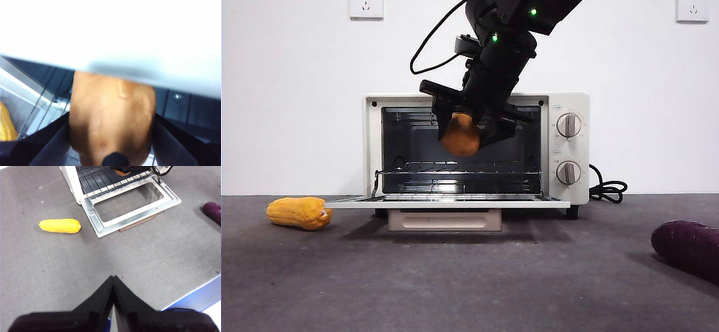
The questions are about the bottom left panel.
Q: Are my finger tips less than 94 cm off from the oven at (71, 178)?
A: yes
